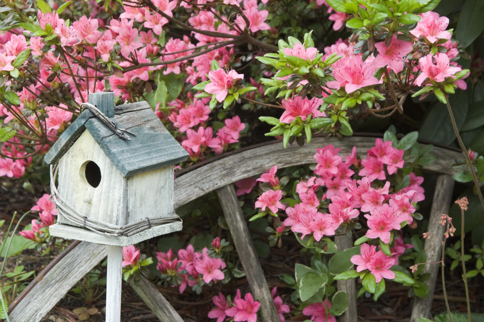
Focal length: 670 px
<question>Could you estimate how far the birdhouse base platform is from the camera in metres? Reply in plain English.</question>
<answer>About 0.859 meters.</answer>
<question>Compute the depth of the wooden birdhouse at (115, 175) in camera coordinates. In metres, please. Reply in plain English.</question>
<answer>Close to 0.855 meters.</answer>
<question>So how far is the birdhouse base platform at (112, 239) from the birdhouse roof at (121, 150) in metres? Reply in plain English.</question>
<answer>roughly 0.116 meters</answer>
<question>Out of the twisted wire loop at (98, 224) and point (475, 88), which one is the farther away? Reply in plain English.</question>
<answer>Point (475, 88) is further away.</answer>
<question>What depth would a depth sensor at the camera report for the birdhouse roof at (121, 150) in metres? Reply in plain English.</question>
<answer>Looks like 0.850 meters.</answer>
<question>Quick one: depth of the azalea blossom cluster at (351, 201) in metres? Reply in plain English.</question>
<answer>Roughly 1.051 meters.</answer>
